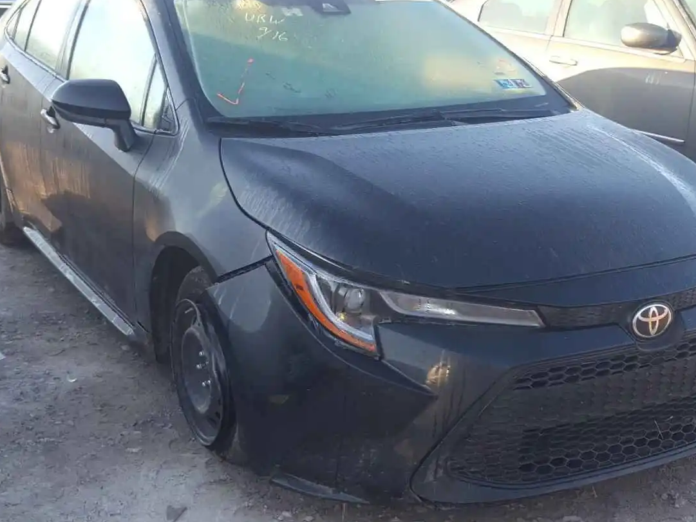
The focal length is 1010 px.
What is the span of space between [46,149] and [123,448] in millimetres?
1622

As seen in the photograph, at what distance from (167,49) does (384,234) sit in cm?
133

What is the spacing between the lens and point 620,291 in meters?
2.93

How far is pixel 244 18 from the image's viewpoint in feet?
13.1

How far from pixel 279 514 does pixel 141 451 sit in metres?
0.67

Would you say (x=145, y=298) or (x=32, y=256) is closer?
(x=145, y=298)

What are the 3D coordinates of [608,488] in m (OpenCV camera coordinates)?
(0.89, 0.78, 3.43)

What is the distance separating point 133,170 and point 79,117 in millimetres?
273

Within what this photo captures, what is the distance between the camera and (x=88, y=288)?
14.6 ft

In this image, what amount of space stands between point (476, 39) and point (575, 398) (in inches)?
83.6

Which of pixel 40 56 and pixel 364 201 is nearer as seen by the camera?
pixel 364 201

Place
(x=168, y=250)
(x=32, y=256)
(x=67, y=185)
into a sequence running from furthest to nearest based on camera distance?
(x=32, y=256)
(x=67, y=185)
(x=168, y=250)

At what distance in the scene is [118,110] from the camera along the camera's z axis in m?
3.73

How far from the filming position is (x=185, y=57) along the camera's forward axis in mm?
3761

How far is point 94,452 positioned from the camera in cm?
365

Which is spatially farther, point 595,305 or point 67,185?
point 67,185

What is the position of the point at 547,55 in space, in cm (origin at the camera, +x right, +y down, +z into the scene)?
(140, -144, 712)

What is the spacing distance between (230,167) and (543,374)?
1.25 m

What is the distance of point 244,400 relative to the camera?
312cm

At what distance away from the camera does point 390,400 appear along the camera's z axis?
112 inches

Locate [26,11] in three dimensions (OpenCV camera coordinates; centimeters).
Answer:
(-173, -134, 547)

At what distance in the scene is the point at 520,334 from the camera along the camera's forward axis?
2840mm

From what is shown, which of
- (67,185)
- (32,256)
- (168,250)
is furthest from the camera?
(32,256)
